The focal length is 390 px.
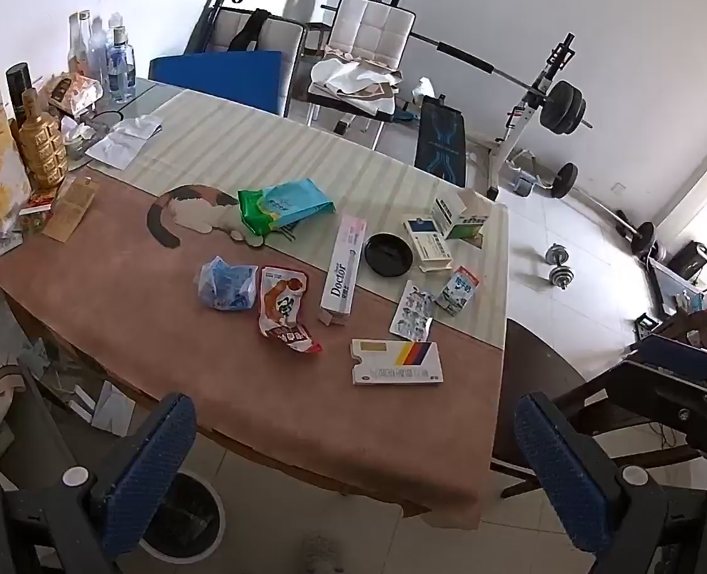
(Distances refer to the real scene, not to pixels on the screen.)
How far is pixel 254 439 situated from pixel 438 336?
345 mm

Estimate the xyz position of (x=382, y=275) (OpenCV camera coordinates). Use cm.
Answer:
(5.2, -2.1, 68.8)

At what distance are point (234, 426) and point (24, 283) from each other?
0.450 meters

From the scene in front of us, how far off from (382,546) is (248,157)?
118.1 cm

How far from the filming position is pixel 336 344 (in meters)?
0.589

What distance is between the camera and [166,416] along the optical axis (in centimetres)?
9.7

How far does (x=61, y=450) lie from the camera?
23.14 inches

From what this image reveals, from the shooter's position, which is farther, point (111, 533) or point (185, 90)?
point (185, 90)

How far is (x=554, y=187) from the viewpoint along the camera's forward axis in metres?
2.409

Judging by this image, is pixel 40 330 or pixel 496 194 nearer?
pixel 40 330

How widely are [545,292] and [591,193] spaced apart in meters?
1.342

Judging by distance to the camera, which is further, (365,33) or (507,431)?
(365,33)

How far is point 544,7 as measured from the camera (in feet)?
5.406

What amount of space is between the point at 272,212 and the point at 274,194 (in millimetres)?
49

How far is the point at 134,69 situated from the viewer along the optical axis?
30.35 inches

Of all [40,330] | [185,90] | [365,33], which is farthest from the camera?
[365,33]

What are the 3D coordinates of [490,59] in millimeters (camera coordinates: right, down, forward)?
(873, -1454, 2033)

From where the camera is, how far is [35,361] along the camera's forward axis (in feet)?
2.298

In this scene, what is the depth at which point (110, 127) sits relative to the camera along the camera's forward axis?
72.1 centimetres

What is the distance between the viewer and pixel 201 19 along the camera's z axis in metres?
1.078

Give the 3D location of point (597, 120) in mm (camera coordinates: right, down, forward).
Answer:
(1684, -1142, 2086)

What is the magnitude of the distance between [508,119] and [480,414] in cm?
214.5

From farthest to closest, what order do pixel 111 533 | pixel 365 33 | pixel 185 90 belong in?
pixel 365 33 > pixel 185 90 > pixel 111 533
